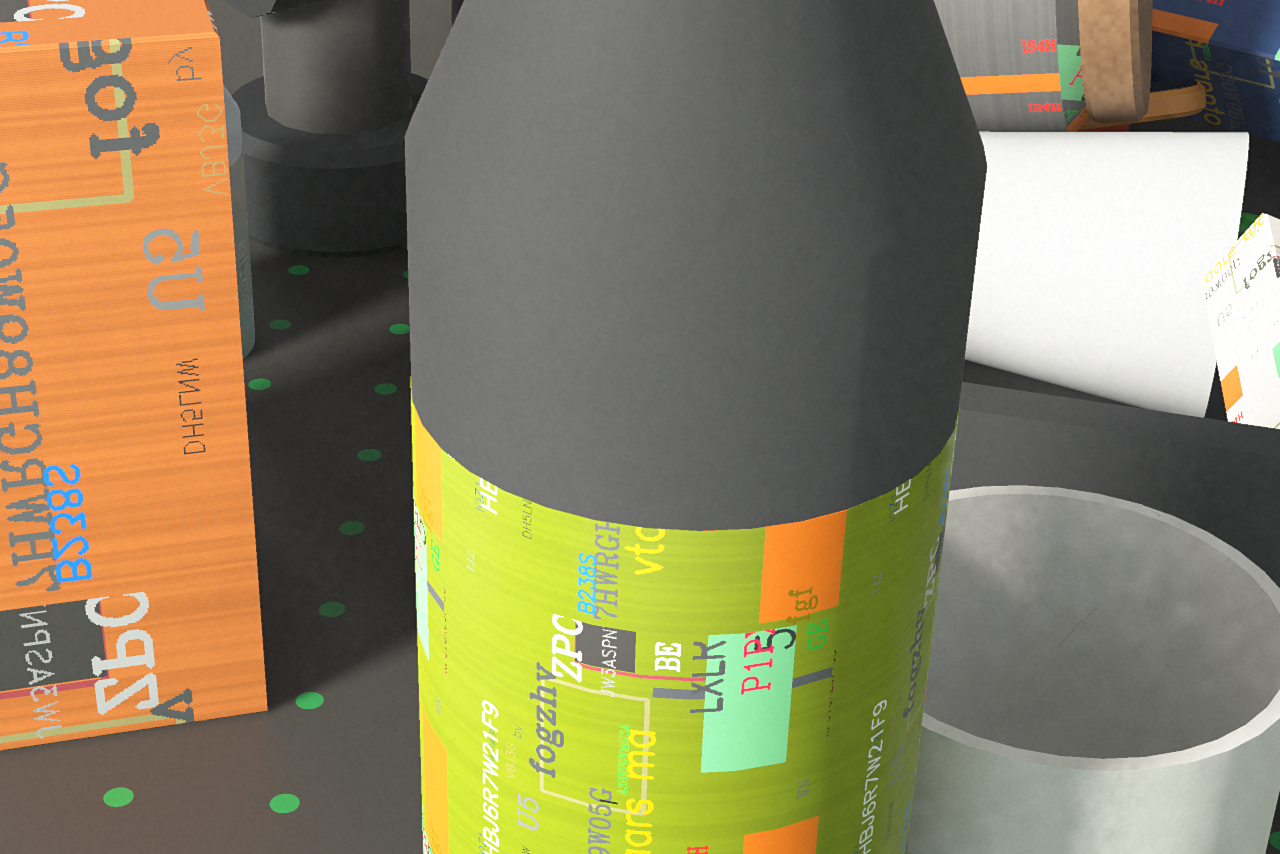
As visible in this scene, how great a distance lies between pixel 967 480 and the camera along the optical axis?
18.27 inches

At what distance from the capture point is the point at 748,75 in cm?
25.8

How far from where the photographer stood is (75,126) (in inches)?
15.96

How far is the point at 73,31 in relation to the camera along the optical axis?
0.403 m

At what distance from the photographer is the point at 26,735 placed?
0.469m

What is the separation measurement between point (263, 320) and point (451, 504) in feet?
1.159

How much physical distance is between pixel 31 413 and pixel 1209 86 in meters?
0.365

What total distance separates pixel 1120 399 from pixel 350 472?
0.201 meters

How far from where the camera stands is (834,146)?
10.31 inches

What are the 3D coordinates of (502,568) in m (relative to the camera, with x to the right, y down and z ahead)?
(-0.018, 0.018, 0.292)

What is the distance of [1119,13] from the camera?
56.3 centimetres

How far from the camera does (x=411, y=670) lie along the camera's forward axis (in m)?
0.498

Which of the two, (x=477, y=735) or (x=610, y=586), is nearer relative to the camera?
(x=610, y=586)

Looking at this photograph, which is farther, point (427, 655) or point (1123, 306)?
point (1123, 306)

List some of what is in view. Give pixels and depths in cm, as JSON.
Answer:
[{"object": "cup", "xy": [1105, 260], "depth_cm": 55.7}]

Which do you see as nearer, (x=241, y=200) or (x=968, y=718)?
(x=968, y=718)

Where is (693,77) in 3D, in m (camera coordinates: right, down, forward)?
(0.006, -0.040, 0.257)

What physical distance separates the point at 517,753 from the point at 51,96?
0.167 metres
